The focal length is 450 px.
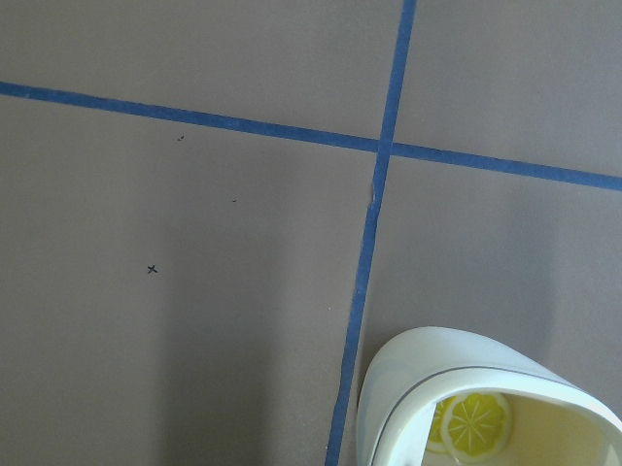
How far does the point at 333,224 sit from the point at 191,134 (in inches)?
5.24

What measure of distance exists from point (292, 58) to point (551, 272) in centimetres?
26.3

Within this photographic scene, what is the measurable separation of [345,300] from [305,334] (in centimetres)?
4.2

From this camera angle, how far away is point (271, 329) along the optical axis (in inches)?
14.13

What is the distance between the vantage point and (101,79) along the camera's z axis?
35.7 centimetres

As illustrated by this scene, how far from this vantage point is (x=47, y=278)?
1.189 feet

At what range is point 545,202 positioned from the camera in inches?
13.78

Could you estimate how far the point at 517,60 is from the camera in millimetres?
347

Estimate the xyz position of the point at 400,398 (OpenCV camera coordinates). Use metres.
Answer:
(0.046, 0.087, 0.233)

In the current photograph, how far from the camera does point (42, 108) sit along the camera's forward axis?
1.178 ft

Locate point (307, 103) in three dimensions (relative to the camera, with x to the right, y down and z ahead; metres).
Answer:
(-0.004, -0.101, 0.353)

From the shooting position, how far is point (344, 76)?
351 millimetres

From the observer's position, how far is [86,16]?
357 mm

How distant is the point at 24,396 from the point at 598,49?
53.3 centimetres

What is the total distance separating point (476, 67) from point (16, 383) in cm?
44.8

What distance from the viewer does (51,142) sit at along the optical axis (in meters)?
0.359

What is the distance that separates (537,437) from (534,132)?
0.741 feet

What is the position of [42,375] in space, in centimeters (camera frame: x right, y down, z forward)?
(-22.0, 11.7, 36.5)
